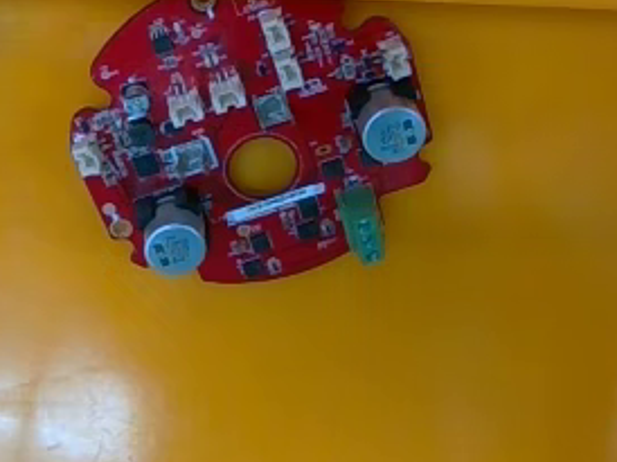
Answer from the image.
(1) Zoomed in at the top of this image and scrolling down, which of the grey capacitor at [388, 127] or the green connector comes into view first?
Solution: the grey capacitor
(2) If this photo were flipped top-to-bottom, on which side of centre would the circuit board at [181, 93] be: right or left?
Solution: left
